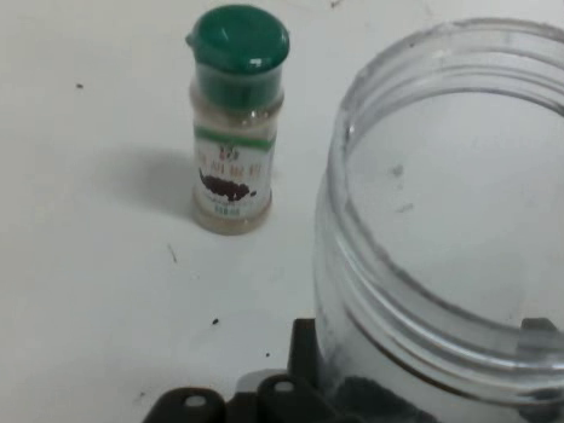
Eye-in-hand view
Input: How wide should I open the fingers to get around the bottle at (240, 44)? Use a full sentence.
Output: In reality, the bottle at (240, 44) is 0.033 m wide.
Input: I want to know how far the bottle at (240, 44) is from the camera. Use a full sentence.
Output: Along the camera's viewing axis, the bottle at (240, 44) is 0.270 m out.
